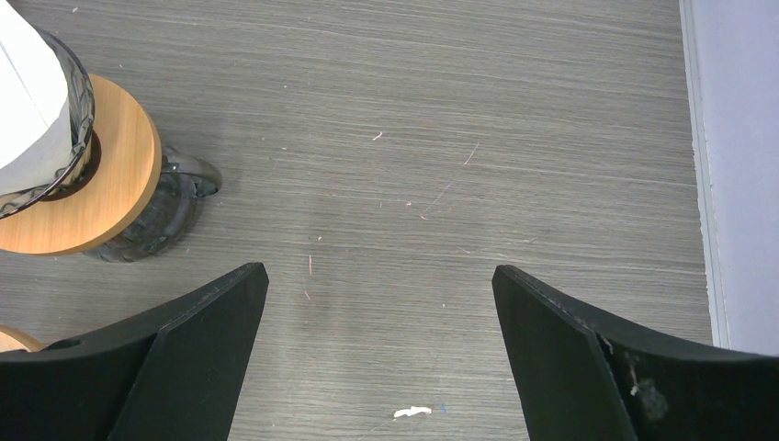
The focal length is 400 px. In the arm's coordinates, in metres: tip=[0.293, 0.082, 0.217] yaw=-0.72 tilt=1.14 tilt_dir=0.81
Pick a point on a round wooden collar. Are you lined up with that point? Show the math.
Round wooden collar: pixel (69, 224)
Spot straight below the gripper: (362, 308)
Gap right in the picture ≈ -0.178 m
Gap up in the picture ≈ 0.041 m
Picture right, in the arm's axes = (cos(yaw), sin(yaw)) = (cos(-0.72), sin(-0.72)) = (0.752, -0.659)
Picture up, in the arm's axes = (-sin(yaw), cos(yaw)) = (0.659, 0.752)
Move = gap right × picture right + gap up × picture up = -0.178 × (0.752, -0.659) + 0.041 × (0.659, 0.752) = (-0.107, 0.148) m
Target = tip + move = (0.293, 0.082) + (-0.107, 0.148) = (0.186, 0.230) m
Length of the move = √((-0.107)² + 0.148²) = 0.183 m
Lined up (within 0.02 m)? 0.183 ≥ 0.02, so no
